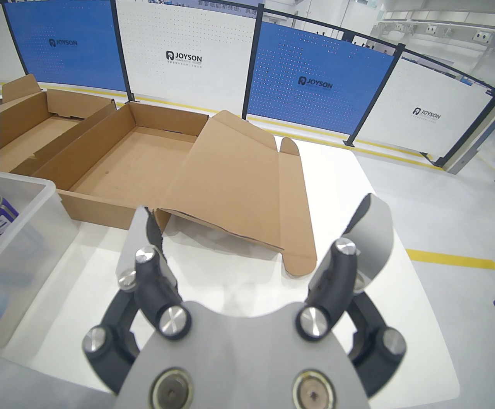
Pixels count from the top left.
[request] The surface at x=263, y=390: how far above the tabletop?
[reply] 0.220 meters.
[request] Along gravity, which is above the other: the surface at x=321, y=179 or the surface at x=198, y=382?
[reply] The surface at x=198, y=382.
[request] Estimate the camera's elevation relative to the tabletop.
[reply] 0.283 meters.
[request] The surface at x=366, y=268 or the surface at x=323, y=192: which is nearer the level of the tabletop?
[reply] The surface at x=323, y=192.
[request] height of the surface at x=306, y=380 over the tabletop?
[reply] 0.221 meters.
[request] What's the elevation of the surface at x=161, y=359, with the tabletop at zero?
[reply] 0.214 meters.
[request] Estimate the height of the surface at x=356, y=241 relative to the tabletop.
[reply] 0.221 meters.
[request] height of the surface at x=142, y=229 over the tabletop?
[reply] 0.191 meters.
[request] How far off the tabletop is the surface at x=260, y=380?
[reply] 0.219 meters.
